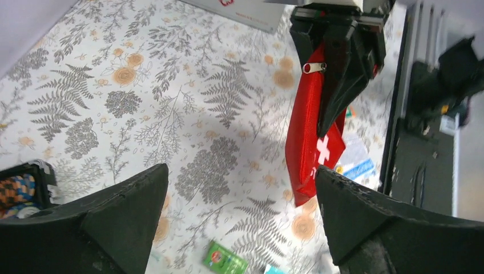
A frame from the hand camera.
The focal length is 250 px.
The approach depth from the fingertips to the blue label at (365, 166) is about 16.4 cm.
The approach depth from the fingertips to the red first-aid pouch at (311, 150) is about 4.7 cm.
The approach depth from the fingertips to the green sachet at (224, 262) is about 1.0 cm.
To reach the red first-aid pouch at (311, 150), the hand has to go right.
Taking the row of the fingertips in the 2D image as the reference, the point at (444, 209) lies below it.
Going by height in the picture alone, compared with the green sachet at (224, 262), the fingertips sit higher.
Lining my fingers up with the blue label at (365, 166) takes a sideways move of 22.3 cm right.
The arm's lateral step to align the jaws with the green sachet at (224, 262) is 2.5 cm left.
